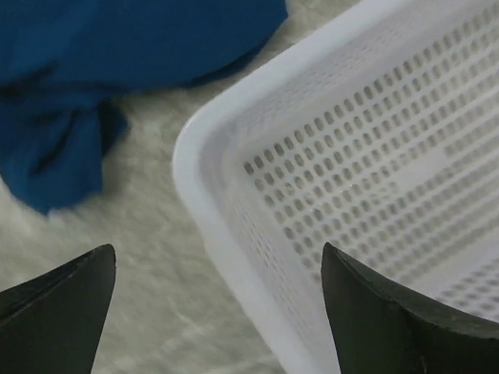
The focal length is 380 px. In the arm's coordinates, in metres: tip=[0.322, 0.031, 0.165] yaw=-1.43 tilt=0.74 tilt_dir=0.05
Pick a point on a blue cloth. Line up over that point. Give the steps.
Blue cloth: pixel (43, 52)
Where the gripper would land: (212, 228)
Error right in the picture ≈ -0.098 m
Error up in the picture ≈ 0.099 m
Picture right, in the arm's axes = (cos(yaw), sin(yaw)) = (cos(-1.43), sin(-1.43)) = (0.140, -0.990)
Picture up, in the arm's axes = (-sin(yaw), cos(yaw)) = (0.990, 0.140)
Move = error right · picture right + error up · picture up = -0.098 · (0.140, -0.990) + 0.099 · (0.990, 0.140) = (0.084, 0.111) m
Goal = tip + move = (0.322, 0.031) + (0.084, 0.111) = (0.406, 0.142) m
Distance to move = √(0.084² + 0.111²) = 0.139 m
Lined up before the move (within 0.02 m)? 0.139 ≥ 0.02, so no
